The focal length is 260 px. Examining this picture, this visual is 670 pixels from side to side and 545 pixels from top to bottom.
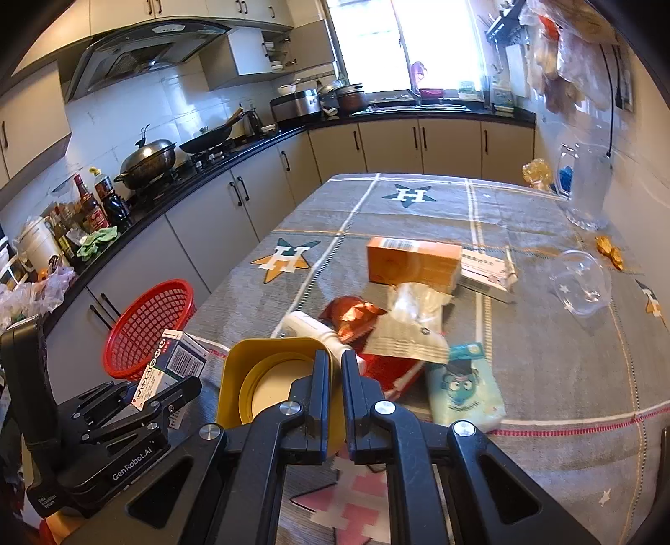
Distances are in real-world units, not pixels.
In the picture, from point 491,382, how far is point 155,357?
0.27 meters

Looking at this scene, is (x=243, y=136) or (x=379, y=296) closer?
(x=379, y=296)

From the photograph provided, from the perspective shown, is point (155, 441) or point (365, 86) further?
point (365, 86)

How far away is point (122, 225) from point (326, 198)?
0.81 meters

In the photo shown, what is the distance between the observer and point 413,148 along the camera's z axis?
1304mm

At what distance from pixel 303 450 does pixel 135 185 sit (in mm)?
1275

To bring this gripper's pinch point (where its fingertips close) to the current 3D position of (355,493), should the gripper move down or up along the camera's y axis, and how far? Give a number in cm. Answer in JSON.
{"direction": "down", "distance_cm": 10.9}

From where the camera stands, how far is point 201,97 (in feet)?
3.93

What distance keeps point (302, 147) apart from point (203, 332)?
59.43 inches

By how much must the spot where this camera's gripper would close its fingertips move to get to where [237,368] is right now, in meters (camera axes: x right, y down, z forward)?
(-0.053, 0.008, 0.003)

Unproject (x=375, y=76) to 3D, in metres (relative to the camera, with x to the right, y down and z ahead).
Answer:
(0.359, -1.681, 1.490)

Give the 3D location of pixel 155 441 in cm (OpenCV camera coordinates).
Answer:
(-10.0, 8.7, 10.2)

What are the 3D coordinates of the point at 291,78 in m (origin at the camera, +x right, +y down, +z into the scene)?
(-0.331, -1.798, 1.624)

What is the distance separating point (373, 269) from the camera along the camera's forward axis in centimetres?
29.0

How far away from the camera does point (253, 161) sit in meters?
1.13

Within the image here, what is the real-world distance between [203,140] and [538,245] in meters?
1.44

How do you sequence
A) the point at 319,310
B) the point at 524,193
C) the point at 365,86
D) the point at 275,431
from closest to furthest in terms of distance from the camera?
the point at 275,431
the point at 319,310
the point at 524,193
the point at 365,86

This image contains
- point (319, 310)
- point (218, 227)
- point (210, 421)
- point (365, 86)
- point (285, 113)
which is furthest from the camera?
point (365, 86)

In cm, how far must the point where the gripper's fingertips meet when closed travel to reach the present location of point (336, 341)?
7.8

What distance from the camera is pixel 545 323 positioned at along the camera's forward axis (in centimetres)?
20.0

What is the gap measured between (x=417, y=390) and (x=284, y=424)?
0.516 ft

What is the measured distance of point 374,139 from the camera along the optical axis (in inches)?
53.60

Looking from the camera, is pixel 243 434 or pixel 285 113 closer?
pixel 243 434

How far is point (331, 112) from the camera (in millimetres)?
1658

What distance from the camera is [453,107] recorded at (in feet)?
3.81

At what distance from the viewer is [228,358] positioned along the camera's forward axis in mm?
130

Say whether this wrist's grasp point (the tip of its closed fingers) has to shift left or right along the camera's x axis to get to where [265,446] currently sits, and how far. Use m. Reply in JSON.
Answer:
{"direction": "left", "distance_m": 0.019}
